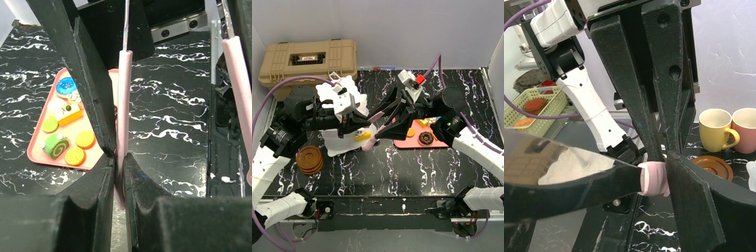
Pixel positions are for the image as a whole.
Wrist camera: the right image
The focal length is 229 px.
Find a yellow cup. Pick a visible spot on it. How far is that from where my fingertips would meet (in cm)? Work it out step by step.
Where the fingertips would meet: pixel (608, 155), depth ≈ 14.9 cm
Yellow cup: pixel (715, 128), depth ≈ 56.8 cm
Ahead = object depth − fingertip depth = 56.8 − 14.9 = 41.9 cm
Right of the fingertips ≈ 24.6 cm
Down from the fingertips ≈ -1.8 cm
Straight-line distance = √(ahead² + right² + down²) = √(41.9² + 24.6² + (-1.8)²) = 48.6 cm
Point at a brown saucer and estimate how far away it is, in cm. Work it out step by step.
Location: (712, 165)
Edges: (697, 157), (733, 173)
Size in pixels = √((733 − 697)² + (173 − 157)²) = 39 px
Real size ≈ 9.3 cm
Distance = focal length × real size ÷ size in pixels = 229 × 9.3 ÷ 39 = 54.6 cm
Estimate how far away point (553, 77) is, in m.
0.481
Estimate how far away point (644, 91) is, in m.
0.160
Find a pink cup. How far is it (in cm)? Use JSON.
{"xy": [750, 128], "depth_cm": 53.9}
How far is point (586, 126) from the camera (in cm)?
85.9
